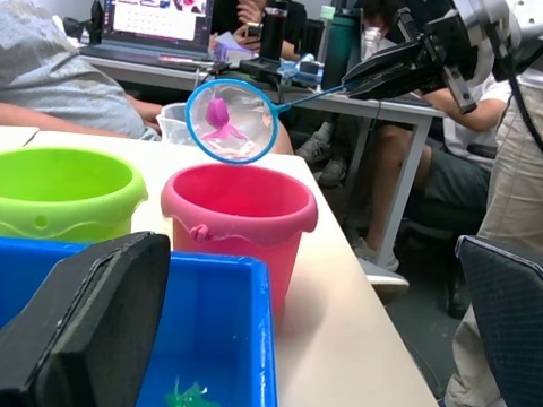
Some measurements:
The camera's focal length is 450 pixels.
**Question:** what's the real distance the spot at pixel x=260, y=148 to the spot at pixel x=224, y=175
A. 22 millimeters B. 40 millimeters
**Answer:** B.

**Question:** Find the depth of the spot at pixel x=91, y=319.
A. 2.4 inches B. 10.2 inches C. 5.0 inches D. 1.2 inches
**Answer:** A.

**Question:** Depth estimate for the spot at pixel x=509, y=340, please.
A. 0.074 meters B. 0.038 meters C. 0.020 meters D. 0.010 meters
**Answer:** A.

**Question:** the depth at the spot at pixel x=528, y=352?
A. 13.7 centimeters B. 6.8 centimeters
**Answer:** B.

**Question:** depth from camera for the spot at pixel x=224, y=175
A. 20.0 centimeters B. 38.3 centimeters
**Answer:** B.

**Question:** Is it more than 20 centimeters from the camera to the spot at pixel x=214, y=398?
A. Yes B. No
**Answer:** A.

